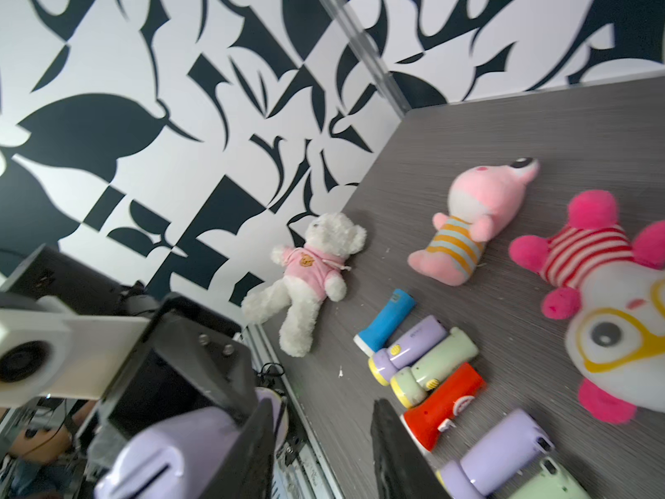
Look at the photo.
<question>Which direction along each gripper axis, and how far, to get the fingertips on the flashlight at column 173, row 458? In mm, please. Number only. Positive means right and up and forward.</question>
<answer>[-59, -23, -2]</answer>
